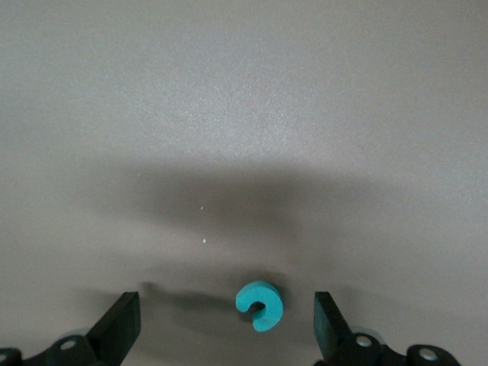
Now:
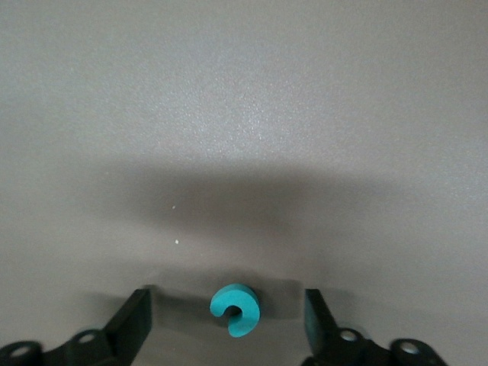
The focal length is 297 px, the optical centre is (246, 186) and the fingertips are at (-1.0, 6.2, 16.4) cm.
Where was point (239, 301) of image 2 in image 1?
[263, 297]
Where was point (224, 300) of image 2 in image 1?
[248, 297]
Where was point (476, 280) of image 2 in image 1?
out of view
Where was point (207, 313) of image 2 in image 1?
[232, 309]
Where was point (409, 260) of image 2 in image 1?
[421, 259]
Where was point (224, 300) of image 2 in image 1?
[249, 296]
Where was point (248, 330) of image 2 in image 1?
[272, 325]
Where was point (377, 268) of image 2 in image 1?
[388, 266]
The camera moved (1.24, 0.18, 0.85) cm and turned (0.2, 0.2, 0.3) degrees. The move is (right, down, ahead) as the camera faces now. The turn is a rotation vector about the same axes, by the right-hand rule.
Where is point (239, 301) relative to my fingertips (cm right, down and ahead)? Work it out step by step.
Match in image 1: (263, 297)
Lens distortion: small
Corrected for the turn = (263, 297) rotated by (-0.2, -0.2, -0.3) degrees = (263, 298)
Parallax in x = 263 - 239 = 24 px
Pixels from centre = 263 - 246 = 17 px
Depth = (focal length * move right - pixels from centre * move ahead) / parallax = (297 * 1.24 - 17 * 0.85) / 24 = (368.28 - 14.45) / 24 = 353.83 / 24 = 14.7 cm
Right of the camera = (x - centre x) * depth / focal length = (239 - 246) * 14.7 / 297 = -0.3 cm
Down from the camera = (y - centre y) * depth / focal length = (301 - 186) * 14.7 / 297 = 5.7 cm
From the fingertips = (right, down, depth) - fingertips = (-0.3, 5.7, 14.7) - (-1.0, 6.2, 16.4) = (0.7, -0.5, -1.7) cm
Between the fingers? yes
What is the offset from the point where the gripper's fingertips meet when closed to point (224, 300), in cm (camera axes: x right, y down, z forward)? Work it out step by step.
Match in image 1: (248, 297)
Lens distortion: small
Corrected for the turn = (248, 297) rotated by (-0.2, -0.2, -0.3) degrees = (248, 298)
Parallax in x = 248 - 224 = 24 px
Pixels from centre = 248 - 246 = 2 px
Depth = (focal length * move right - pixels from centre * move ahead) / parallax = (297 * 1.24 - 2 * 0.85) / 24 = (368.28 - 1.7) / 24 = 366.58 / 24 = 15.3 cm
Right of the camera = (x - centre x) * depth / focal length = (224 - 246) * 15.3 / 297 = -1.1 cm
Down from the camera = (y - centre y) * depth / focal length = (300 - 186) * 15.3 / 297 = 5.9 cm
From the fingertips = (right, down, depth) - fingertips = (-1.1, 5.9, 15.3) - (-1.0, 6.2, 16.4) = (-0.1, -0.3, -1.1) cm
Between the fingers? yes
